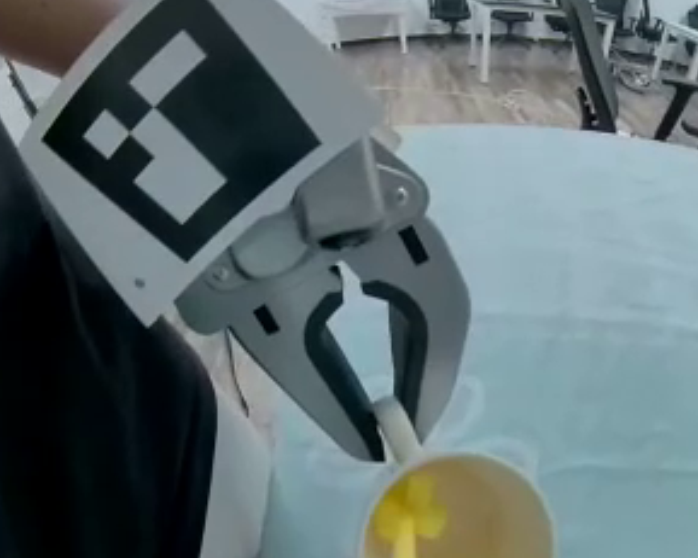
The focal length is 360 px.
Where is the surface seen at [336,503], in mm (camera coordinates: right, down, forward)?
(-12, 149, 213)

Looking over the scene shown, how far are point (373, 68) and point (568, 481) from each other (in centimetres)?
396.0

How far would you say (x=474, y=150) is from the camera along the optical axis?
1.736ft

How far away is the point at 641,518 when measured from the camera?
0.517 feet

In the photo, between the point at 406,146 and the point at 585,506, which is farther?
the point at 406,146

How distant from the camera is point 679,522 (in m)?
0.15

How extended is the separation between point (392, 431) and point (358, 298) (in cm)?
20.8

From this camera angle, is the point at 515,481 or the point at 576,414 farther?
the point at 576,414

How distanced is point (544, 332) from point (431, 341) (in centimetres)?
18.7

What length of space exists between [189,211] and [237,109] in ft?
0.10

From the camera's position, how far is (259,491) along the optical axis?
221 mm

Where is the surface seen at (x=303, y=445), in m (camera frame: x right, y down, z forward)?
(-0.037, 0.121, 0.251)

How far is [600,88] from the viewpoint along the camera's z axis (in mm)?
898

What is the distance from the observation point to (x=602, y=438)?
206mm

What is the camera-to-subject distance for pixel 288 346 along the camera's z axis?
15.1 cm

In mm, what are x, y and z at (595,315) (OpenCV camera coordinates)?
(221, 21, 287)

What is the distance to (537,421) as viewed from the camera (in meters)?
0.23

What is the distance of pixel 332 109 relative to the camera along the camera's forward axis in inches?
3.81

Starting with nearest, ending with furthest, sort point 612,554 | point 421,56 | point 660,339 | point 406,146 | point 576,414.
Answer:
1. point 612,554
2. point 576,414
3. point 660,339
4. point 406,146
5. point 421,56

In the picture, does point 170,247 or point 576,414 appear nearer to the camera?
point 170,247

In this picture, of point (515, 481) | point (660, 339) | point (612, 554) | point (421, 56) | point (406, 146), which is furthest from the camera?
point (421, 56)

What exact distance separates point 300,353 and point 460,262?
253mm

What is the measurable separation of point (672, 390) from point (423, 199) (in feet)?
0.90
